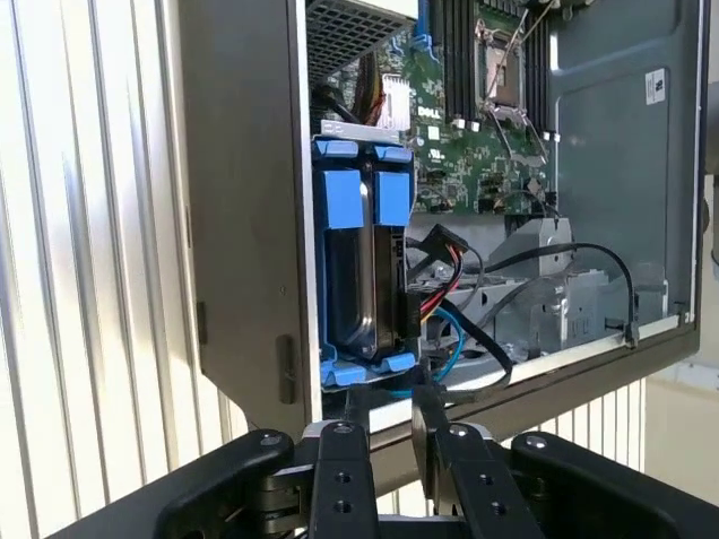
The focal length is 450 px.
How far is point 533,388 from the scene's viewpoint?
0.894ft

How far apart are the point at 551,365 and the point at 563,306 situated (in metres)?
0.044

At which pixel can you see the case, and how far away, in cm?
(241, 201), 23.2 cm

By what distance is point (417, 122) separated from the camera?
408 millimetres

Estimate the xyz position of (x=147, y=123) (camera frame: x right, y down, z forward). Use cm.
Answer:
(-14.7, -10.1, 30.9)

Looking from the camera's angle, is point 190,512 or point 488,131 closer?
point 190,512

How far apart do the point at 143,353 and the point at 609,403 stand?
66.4cm

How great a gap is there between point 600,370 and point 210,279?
27.8 centimetres

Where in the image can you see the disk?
(362, 270)

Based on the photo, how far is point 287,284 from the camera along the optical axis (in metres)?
0.190

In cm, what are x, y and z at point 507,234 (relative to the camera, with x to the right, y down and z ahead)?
(16.7, -4.0, 50.6)

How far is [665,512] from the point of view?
8.3cm

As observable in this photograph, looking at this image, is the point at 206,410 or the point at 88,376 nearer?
the point at 88,376

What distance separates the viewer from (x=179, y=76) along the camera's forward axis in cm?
31.7

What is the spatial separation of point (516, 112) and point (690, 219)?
19.7 cm

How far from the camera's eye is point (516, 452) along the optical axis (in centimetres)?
11.0

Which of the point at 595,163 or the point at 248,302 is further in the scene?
the point at 595,163

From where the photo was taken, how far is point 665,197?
430 mm

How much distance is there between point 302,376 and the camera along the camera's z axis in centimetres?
18.7
